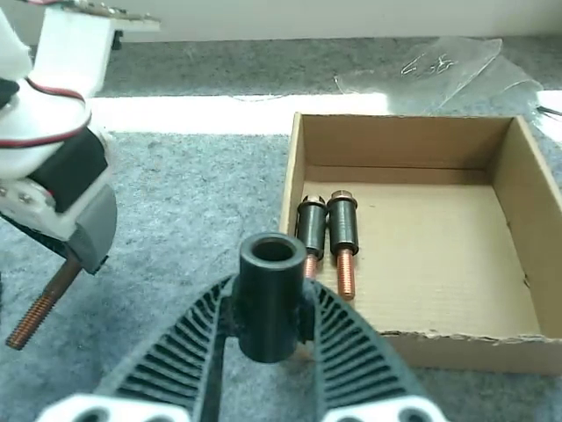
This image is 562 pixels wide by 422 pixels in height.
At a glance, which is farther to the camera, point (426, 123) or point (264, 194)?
point (264, 194)

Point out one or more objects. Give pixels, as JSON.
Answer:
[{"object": "cardboard box", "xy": [298, 176]}]

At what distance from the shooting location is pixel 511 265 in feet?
0.807

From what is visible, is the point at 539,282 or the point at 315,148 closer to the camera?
the point at 539,282

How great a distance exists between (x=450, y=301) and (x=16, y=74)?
0.234 m

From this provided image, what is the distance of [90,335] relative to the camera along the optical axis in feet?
0.743

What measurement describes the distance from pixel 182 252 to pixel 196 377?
188 mm

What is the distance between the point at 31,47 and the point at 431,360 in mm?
507

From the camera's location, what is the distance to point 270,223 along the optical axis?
27.4 cm

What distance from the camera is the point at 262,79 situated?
15.37 inches

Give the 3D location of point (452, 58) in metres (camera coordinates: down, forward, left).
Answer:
(-0.140, 0.365, -0.148)

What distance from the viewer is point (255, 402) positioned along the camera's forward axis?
20.2 cm

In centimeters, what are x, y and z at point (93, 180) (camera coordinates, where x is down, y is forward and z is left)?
(-1.3, 16.7, 8.3)

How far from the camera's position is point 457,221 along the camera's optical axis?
26.8 centimetres

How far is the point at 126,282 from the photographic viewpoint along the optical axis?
24.8cm

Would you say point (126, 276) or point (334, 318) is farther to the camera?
point (126, 276)

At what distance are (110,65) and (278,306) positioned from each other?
1.327 feet

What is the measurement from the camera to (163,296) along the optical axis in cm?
24.1
